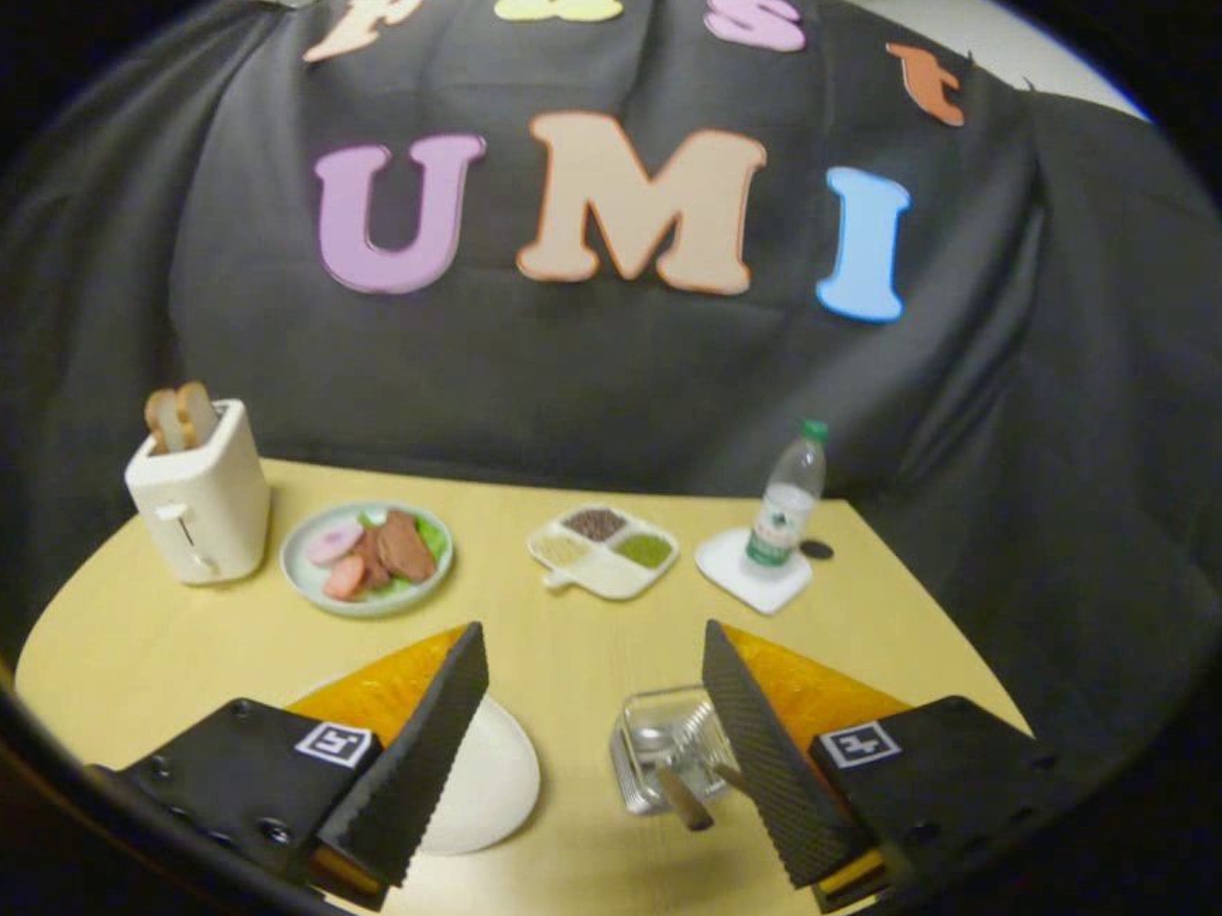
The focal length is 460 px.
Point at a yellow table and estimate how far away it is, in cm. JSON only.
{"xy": [575, 631], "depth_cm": 44.1}
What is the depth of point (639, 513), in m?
0.687
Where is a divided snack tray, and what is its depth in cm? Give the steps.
Pixel: (606, 552)
Edges: (534, 533), (669, 569)
Apparent size = sqrt((669 - 534)**2 + (569 - 533)**2) = 140 px
Actual size ~ 18.3 cm
Distance = focal length * actual size / apparent size = 460 * 18.3 / 140 = 60.1 cm
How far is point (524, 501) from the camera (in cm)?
68.0
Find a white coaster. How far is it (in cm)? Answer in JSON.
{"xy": [747, 576], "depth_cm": 54.3}
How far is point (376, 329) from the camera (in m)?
0.673
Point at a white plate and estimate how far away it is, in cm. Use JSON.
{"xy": [493, 788], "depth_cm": 24.3}
